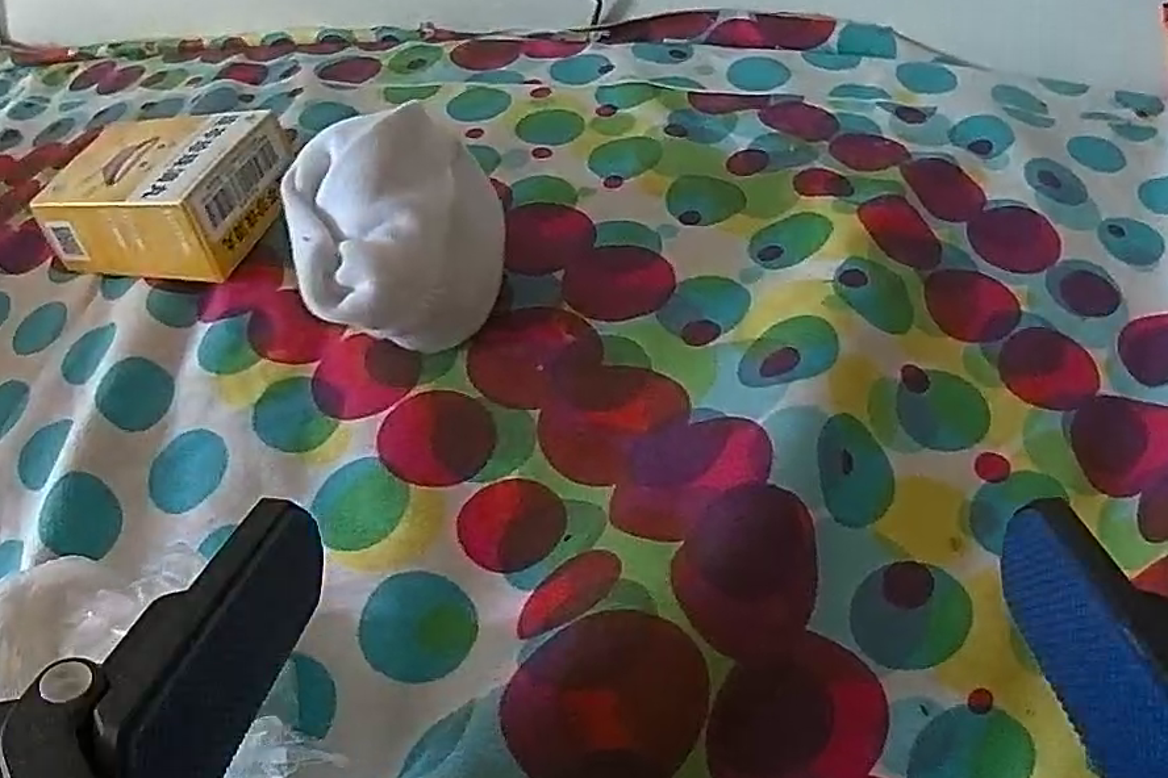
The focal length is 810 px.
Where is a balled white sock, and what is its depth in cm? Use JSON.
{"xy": [397, 235], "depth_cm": 18.0}
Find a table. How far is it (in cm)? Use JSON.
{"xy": [799, 301], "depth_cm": 19.7}
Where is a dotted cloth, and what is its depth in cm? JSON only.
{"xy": [693, 380], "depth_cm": 19.2}
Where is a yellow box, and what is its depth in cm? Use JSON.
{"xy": [167, 196], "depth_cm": 19.8}
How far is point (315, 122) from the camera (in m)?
0.288
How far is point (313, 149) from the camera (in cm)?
19.5
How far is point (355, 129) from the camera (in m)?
0.191
